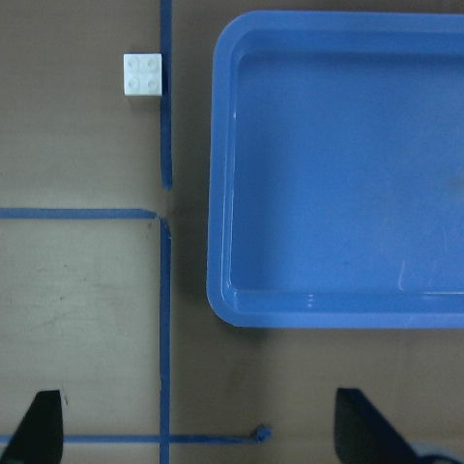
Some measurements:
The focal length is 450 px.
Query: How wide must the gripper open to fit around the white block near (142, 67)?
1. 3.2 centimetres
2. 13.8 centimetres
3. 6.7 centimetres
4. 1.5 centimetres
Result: 1
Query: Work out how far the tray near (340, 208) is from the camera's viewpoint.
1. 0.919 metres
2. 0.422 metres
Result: 2
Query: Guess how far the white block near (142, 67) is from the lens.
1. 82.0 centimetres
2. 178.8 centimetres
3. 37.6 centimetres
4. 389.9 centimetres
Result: 3
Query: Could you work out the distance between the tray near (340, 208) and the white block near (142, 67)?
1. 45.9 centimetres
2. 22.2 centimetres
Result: 2
